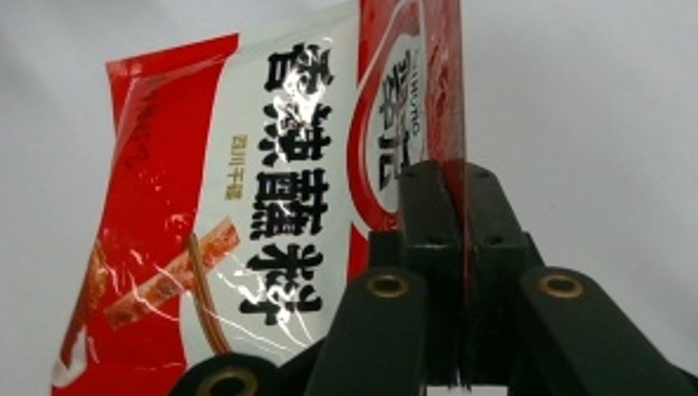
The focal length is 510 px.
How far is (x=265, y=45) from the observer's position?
0.721ft

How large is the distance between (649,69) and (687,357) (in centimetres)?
13.9

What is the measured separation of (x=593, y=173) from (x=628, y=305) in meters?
0.059

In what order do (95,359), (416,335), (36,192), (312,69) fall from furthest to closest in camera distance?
(36,192)
(312,69)
(95,359)
(416,335)

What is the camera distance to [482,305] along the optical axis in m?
0.078

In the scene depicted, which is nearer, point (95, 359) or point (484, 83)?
point (95, 359)

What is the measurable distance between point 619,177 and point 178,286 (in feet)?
0.622

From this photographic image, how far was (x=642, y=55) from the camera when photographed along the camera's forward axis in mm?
246

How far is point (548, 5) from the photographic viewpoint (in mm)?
261

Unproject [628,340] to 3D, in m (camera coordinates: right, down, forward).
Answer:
(0.034, 0.017, 0.060)

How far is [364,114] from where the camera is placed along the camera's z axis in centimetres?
19.0

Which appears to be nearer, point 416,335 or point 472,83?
point 416,335

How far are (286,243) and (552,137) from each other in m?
0.131

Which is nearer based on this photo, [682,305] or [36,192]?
[682,305]

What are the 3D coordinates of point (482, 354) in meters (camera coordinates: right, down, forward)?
(0.021, 0.024, 0.079)

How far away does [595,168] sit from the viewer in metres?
0.223

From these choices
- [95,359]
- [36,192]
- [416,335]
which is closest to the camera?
[416,335]

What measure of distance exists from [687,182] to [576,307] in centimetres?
19.6

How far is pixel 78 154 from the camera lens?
0.236 meters

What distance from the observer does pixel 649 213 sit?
0.702 feet

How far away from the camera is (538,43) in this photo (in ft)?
0.824

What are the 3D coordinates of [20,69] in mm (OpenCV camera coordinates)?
(-156, -62, 255)

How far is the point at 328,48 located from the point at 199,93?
58mm
